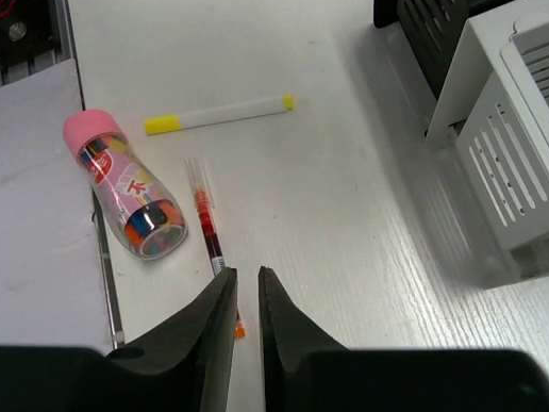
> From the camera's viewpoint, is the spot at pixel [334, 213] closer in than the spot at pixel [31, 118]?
Yes.
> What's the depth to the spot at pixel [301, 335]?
In this image, the depth of the spot at pixel [301, 335] is roughly 8.5 centimetres.
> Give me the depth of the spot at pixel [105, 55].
In camera coordinates, the spot at pixel [105, 55] has a depth of 37.8 centimetres.
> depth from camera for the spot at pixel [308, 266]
The spot at pixel [308, 266] appears at a camera distance of 28.9 centimetres.
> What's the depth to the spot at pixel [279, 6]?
The spot at pixel [279, 6] has a depth from the camera of 35.4 centimetres.
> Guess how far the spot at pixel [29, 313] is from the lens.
The z-distance from the camera to the spot at pixel [29, 313] is 32.1 centimetres.
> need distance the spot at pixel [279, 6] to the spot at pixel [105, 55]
The direct distance between the spot at pixel [279, 6] and the spot at pixel [105, 55] works out to 16.0 centimetres.
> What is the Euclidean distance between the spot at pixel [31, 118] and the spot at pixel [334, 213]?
A straight line from the spot at pixel [31, 118] to the spot at pixel [334, 213] would be 28.6 centimetres long.
